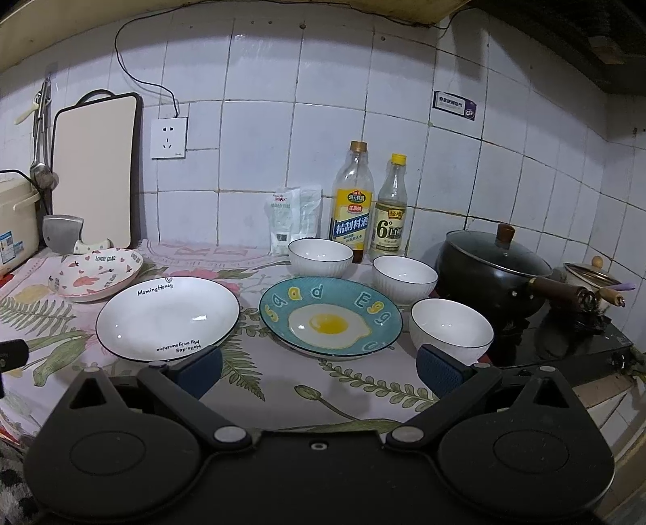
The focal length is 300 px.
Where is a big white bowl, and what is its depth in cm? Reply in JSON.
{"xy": [407, 286], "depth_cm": 46.4}
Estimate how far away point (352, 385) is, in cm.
32.5
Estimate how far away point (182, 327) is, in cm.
37.9
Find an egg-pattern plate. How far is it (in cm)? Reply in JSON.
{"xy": [321, 316], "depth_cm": 45.0}
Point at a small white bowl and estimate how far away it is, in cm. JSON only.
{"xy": [449, 325], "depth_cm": 41.3}
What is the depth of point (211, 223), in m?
0.654
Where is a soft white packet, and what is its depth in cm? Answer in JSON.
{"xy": [292, 210], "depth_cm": 62.5}
